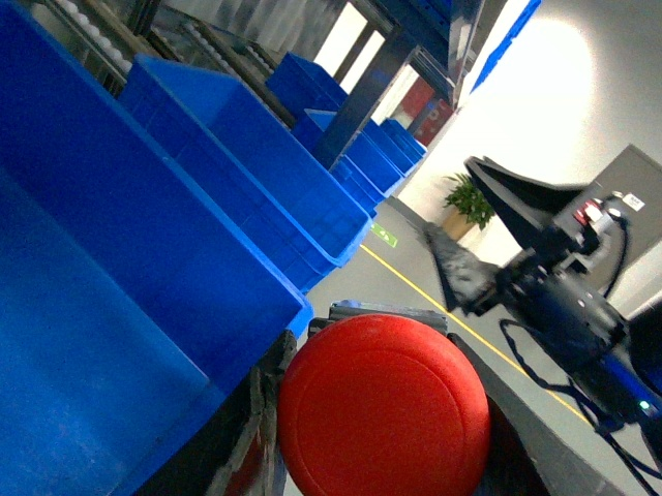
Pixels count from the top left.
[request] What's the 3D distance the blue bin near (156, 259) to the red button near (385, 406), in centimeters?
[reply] 46.1 centimeters
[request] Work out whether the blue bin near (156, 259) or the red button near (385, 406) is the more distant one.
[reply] the blue bin
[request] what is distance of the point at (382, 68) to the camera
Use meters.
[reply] 0.878 meters
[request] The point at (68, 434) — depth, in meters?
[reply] 0.362 meters
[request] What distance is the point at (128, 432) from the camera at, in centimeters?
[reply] 39.5 centimeters
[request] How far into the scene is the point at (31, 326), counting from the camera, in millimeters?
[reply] 405 millimeters
